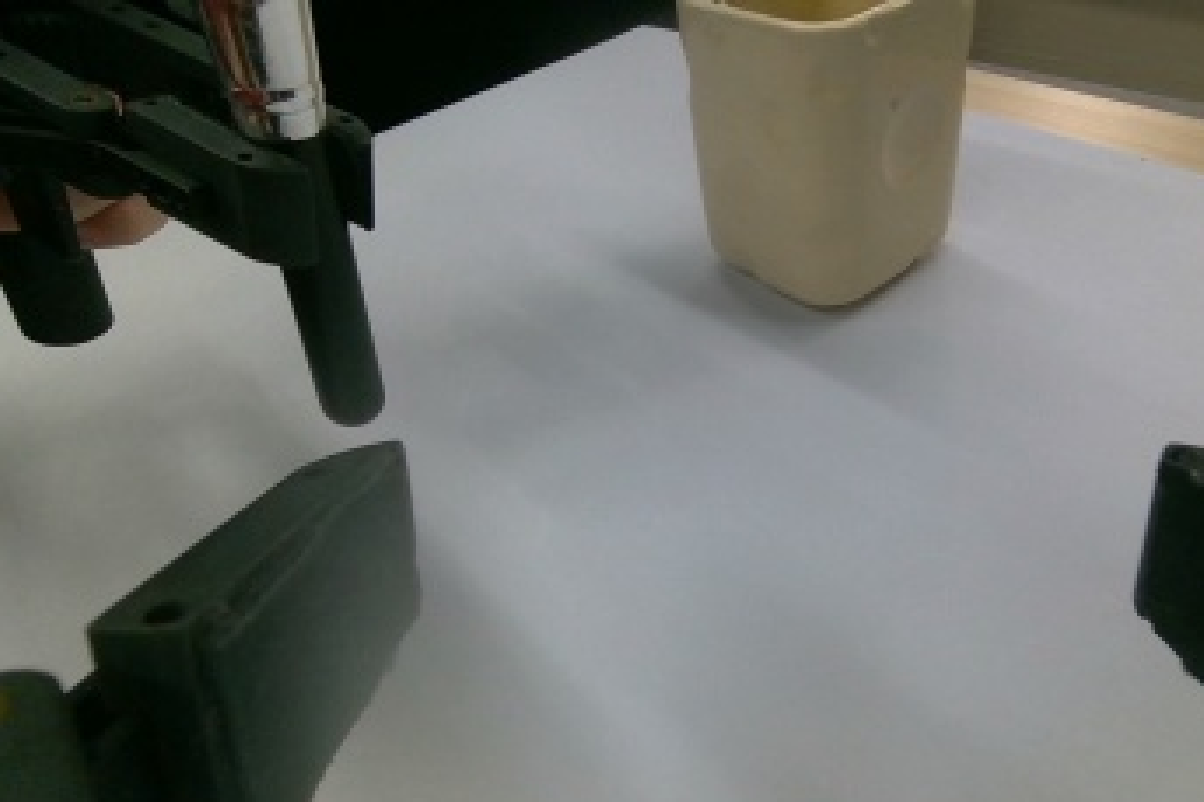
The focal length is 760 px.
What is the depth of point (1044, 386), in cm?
25.6
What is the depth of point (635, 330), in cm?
30.6
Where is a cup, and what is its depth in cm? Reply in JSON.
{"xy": [831, 141], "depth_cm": 24.5}
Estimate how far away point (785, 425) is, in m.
0.26
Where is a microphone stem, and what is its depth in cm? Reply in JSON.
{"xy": [334, 330], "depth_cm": 17.9}
